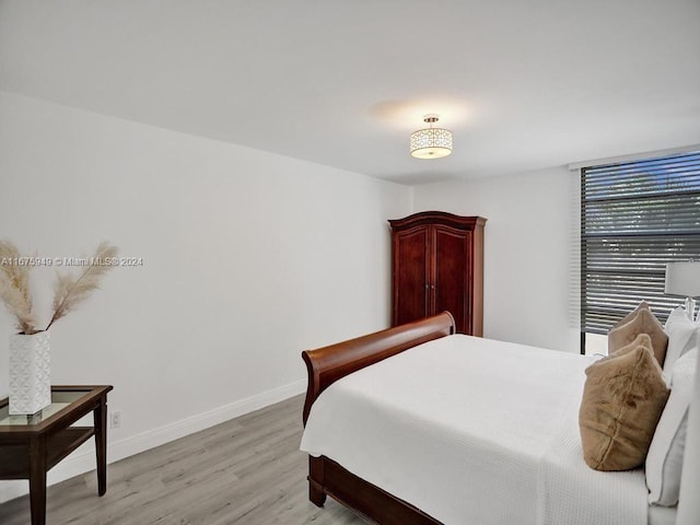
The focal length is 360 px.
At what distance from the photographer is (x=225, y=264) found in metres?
3.05

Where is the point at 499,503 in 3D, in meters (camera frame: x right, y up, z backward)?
(0.55, -0.89, -1.32)

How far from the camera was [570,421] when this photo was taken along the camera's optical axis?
1585 millimetres

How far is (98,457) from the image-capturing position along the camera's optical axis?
2.05 metres

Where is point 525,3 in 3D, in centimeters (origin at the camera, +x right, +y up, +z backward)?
(65, 96, -133)

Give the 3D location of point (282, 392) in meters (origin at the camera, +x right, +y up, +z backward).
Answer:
(-0.66, -1.27, -3.48)

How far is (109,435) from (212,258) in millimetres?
1412

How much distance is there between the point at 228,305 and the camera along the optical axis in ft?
10.1

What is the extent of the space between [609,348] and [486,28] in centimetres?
203

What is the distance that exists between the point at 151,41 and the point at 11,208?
1.36 metres

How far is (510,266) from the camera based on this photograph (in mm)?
4160

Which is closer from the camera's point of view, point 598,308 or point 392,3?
point 392,3

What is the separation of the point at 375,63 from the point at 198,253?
6.49 ft

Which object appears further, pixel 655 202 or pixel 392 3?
pixel 655 202

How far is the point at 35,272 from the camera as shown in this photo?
215cm

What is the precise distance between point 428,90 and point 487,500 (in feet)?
6.58

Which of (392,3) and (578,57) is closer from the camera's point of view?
(392,3)

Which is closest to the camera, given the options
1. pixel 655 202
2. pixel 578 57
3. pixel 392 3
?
pixel 392 3

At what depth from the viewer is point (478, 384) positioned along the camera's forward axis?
2.05 m

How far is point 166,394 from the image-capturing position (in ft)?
8.84

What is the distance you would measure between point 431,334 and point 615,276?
2017 mm

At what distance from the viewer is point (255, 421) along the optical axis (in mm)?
3021

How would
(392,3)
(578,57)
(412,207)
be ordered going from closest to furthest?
(392,3), (578,57), (412,207)
